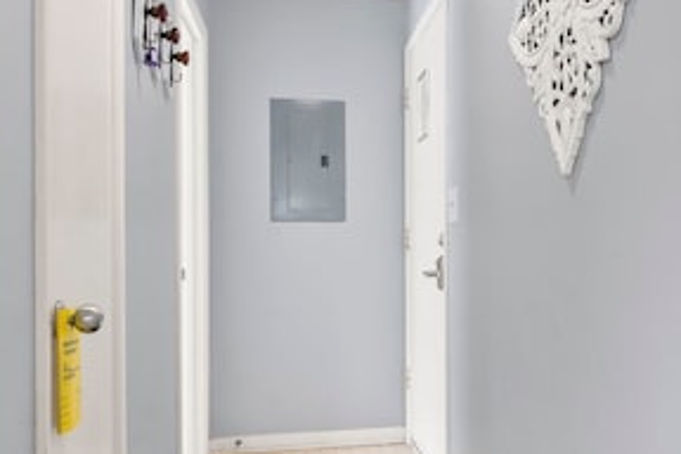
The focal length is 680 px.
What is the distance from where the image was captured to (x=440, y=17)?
2.83m

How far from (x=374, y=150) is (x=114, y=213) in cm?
212

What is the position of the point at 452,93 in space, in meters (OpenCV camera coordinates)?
(0.44, -0.51, 2.59)

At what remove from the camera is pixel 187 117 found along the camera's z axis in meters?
3.24

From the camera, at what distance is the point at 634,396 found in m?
1.19

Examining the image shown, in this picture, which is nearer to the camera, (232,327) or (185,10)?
(185,10)

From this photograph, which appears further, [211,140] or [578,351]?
[211,140]

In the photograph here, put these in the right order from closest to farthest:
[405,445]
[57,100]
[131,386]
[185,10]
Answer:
[57,100]
[131,386]
[185,10]
[405,445]

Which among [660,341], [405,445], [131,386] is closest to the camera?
[660,341]

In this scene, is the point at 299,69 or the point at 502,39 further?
the point at 299,69

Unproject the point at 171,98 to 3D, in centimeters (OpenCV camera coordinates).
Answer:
(-53, -42, 238)

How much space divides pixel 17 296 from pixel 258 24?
274cm

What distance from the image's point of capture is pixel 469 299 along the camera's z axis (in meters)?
2.37

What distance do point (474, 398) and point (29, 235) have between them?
1.60 m

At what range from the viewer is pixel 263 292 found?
3628mm

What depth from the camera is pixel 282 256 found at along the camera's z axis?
3.64 meters

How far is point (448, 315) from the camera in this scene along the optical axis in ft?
8.78

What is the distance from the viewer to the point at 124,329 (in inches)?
68.6

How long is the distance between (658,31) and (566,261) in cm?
58

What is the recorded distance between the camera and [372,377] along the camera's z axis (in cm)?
364

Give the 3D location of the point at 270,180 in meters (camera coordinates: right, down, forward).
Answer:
(-0.33, -0.24, 3.64)

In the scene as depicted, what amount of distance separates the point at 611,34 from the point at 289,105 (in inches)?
99.5

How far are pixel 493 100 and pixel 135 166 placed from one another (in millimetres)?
1030
